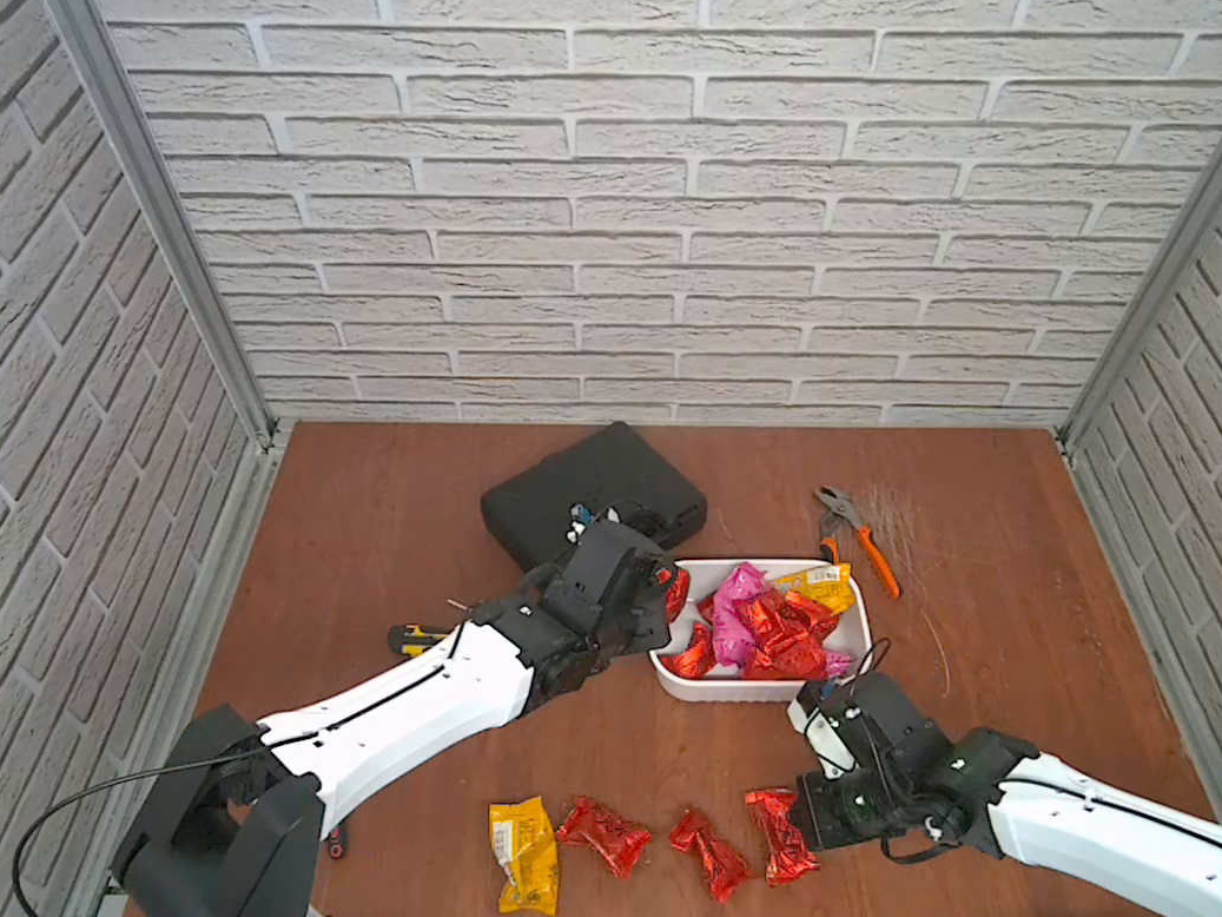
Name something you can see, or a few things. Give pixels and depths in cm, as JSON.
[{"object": "yellow tea bag packet", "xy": [524, 837], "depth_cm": 81.2}, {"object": "magenta tea bag packet", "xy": [741, 581], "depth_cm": 98.2}, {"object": "red tea bag packet", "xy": [619, 844], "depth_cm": 82.7}, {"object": "orange handled pliers", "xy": [838, 507], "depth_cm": 113.6}, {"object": "small yellow tea bag", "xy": [829, 584], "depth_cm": 96.9}]
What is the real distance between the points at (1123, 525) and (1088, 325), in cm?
27.4
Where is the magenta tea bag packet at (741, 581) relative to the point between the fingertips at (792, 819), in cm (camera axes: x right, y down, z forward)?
-3.2, -22.6, 13.3
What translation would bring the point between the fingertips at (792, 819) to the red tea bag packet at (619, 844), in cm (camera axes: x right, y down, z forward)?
-17.2, 1.6, -2.2
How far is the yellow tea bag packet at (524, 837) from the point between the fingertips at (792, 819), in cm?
26.4
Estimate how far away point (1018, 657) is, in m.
1.004
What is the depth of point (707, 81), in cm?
89.0
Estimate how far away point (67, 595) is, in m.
0.838
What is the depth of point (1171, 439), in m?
1.058
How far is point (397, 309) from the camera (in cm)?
111.8
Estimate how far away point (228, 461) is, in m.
1.190
